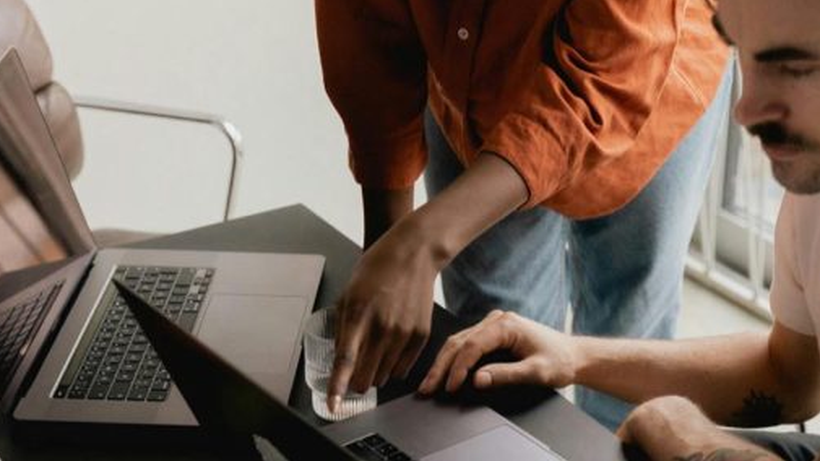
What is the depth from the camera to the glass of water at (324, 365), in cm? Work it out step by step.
Opposite edges: (311, 315), (364, 412)
Actual size across the view ~ 12.5 cm
Apparent size = sqrt((364 - 311)**2 + (412 - 315)**2) = 111 px
Focal length ~ 1130 px
Depth = focal length * actual size / apparent size = 1130 * 12.5 / 111 = 127.3 cm
